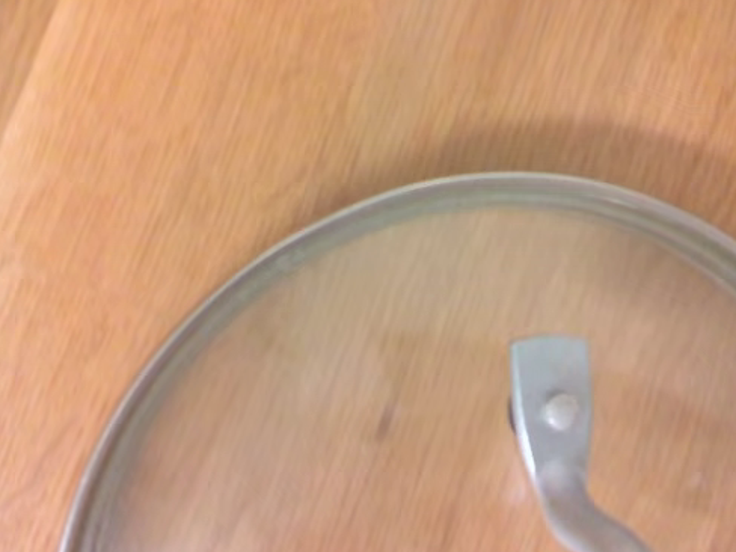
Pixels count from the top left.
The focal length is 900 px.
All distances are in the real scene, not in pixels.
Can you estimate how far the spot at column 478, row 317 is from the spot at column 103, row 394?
7.0 centimetres
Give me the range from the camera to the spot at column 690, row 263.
17.9 centimetres
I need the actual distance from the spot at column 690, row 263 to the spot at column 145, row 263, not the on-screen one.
10.5 centimetres
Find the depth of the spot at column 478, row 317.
17.5 centimetres
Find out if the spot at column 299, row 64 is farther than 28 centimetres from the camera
no
